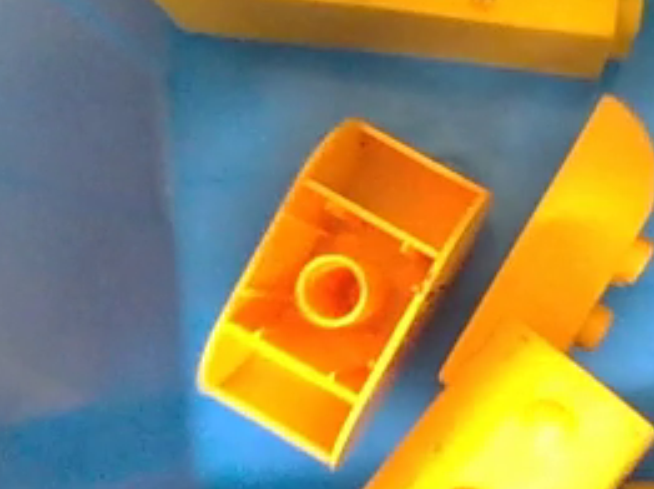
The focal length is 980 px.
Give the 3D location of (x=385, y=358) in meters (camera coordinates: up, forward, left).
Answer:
(-0.021, 0.177, -0.011)

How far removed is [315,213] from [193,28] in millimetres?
65

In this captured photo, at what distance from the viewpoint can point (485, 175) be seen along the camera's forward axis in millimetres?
219

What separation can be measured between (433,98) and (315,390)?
0.239 feet

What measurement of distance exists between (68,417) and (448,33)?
0.345 feet

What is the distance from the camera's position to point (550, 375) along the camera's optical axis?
0.506 feet

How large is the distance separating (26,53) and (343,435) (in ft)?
0.286

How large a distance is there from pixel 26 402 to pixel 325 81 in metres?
0.105

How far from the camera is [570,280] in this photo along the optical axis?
0.183 m

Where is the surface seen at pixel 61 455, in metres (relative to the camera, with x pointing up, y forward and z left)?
(-0.036, 0.167, 0.045)

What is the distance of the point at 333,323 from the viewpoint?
18.0 cm

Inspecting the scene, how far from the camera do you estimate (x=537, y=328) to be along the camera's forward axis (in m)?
0.184

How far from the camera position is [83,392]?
0.584 ft

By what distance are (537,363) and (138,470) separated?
3.36 inches

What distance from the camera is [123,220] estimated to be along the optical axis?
205 mm

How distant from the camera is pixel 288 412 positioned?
19.6cm

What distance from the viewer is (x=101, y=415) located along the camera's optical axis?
0.601 feet

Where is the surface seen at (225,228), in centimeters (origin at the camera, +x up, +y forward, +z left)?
(0.3, 22.9, 2.3)
